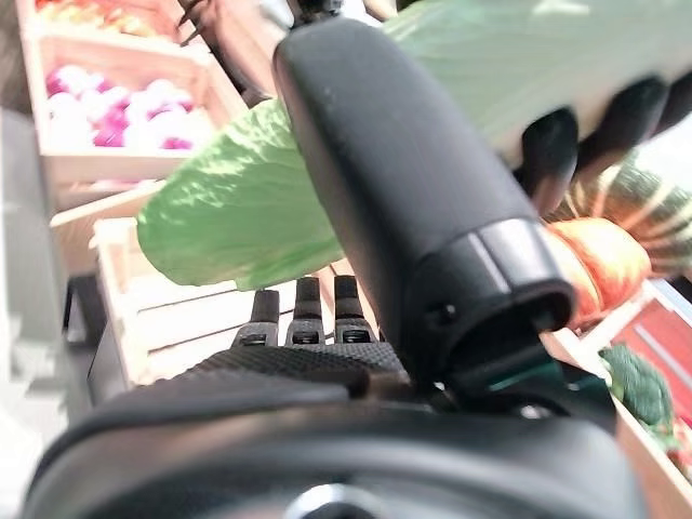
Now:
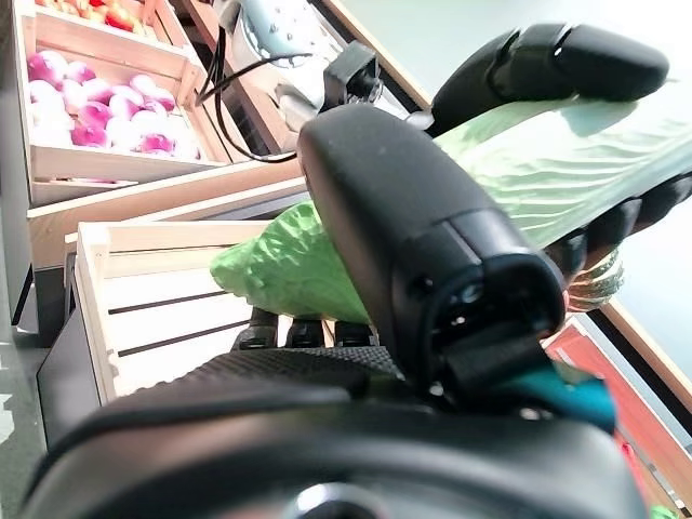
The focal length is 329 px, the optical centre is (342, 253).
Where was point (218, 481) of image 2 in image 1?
on the gripper
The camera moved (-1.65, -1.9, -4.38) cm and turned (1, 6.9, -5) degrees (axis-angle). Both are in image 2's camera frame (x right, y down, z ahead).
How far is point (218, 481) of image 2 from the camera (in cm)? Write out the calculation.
Same point in image 1: it moves with the camera, so can't triangulate
Estimated depth: about 4.7 cm
